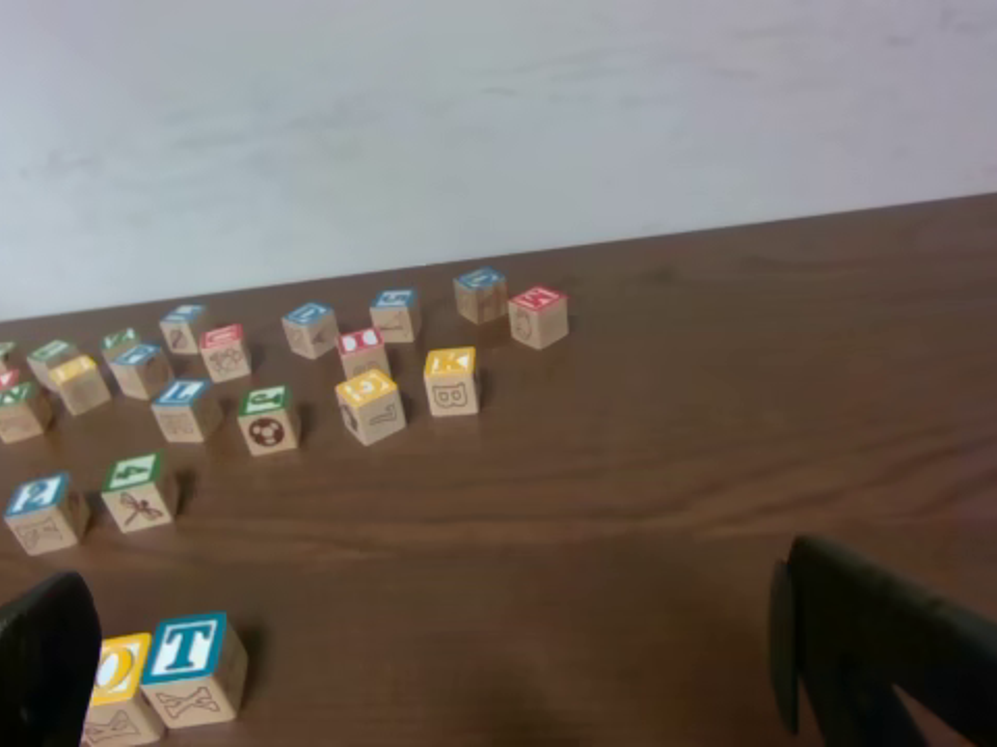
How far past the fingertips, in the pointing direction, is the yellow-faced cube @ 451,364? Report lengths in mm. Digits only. 306
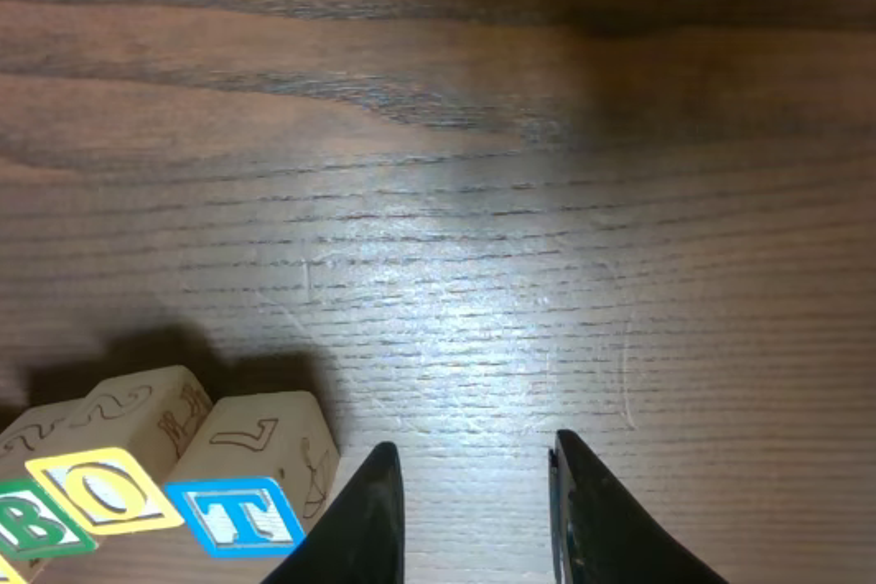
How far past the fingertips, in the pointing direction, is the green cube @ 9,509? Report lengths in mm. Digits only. 29
